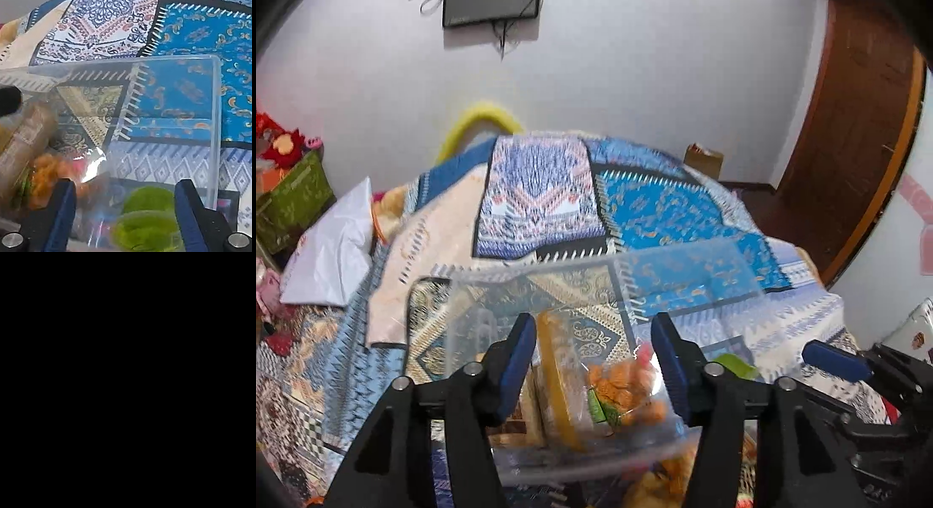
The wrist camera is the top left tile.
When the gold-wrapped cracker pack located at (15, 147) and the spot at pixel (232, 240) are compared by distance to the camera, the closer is the spot at pixel (232, 240).
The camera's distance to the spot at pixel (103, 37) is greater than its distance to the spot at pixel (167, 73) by 16 cm.
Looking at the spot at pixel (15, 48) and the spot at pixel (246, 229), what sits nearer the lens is the spot at pixel (246, 229).
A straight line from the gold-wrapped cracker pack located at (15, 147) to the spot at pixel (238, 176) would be 19 cm long.
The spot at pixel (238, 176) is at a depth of 22 cm.
